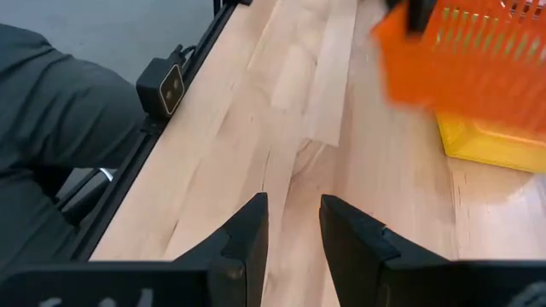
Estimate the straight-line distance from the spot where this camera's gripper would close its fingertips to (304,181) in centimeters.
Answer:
19.1

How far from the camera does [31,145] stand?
44.4 centimetres

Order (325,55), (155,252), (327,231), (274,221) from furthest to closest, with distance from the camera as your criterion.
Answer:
(325,55) > (274,221) > (155,252) > (327,231)

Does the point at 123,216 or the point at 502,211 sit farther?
the point at 502,211

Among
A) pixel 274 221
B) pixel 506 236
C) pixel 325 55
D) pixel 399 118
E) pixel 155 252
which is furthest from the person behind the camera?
pixel 325 55

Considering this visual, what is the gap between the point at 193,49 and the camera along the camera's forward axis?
38.4 cm

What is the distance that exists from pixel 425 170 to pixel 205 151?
10.18 inches

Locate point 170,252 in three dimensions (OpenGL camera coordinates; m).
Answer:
(-0.088, -0.085, -0.242)

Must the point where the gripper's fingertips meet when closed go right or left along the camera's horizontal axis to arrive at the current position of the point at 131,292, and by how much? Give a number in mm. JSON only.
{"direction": "left", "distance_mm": 29}

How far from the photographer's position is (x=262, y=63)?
15.41 inches

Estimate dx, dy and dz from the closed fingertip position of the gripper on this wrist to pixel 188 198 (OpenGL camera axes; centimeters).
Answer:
(-9.2, -2.3, -16.2)

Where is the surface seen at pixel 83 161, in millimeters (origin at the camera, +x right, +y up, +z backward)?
(-341, -11, -498)

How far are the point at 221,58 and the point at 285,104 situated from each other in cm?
11.7

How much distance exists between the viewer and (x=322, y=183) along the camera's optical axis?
300 millimetres

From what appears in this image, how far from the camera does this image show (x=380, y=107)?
1.230 ft

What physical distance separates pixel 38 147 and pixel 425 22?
0.558 meters

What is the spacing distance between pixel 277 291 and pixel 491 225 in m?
0.249

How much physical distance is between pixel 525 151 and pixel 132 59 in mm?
1595

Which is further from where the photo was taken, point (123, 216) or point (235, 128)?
point (235, 128)

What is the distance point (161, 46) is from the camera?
1.511m

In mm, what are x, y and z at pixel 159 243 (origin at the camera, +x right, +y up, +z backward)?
(-99, -78, -245)

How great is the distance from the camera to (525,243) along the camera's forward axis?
0.295m

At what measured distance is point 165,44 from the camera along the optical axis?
151.9 centimetres

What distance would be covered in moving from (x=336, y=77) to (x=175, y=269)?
0.397 meters

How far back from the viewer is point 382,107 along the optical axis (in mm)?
377

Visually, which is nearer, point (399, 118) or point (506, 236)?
point (506, 236)

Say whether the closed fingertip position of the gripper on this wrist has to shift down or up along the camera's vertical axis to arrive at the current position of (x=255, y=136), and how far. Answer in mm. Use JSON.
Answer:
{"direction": "up", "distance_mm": 40}
